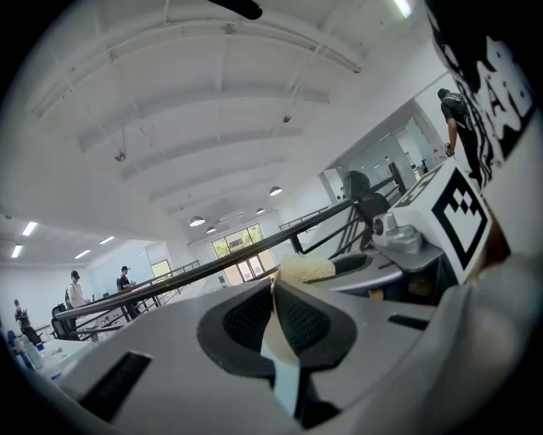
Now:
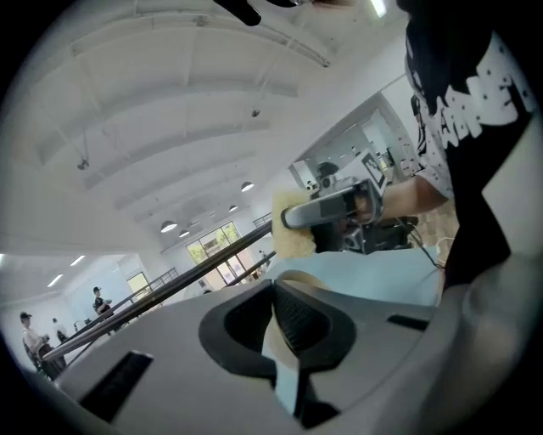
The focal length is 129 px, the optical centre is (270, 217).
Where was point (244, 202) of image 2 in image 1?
[272, 206]
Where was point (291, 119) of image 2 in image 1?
[323, 125]
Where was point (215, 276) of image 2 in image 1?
[235, 273]
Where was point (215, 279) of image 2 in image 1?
[234, 276]
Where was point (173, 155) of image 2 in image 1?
[207, 156]
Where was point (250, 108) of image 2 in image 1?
[282, 114]
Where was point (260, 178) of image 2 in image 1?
[290, 184]
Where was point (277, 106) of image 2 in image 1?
[308, 112]
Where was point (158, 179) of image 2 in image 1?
[191, 177]
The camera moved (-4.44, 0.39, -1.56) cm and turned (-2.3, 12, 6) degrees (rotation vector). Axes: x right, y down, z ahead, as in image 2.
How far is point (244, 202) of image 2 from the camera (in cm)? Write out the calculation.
Match in image 1: (272, 206)
Lens distortion: small
Without the rotation = (272, 206) rotated by (2.3, -12, -6) degrees = (243, 202)
Disparity in x = 243 - 244 = -1 px, too small to triangulate
Estimated depth ≈ 763.9 cm
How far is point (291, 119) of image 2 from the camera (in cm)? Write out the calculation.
Match in image 1: (323, 125)
Lens distortion: too large to triangulate
Estimated depth ≈ 344.0 cm
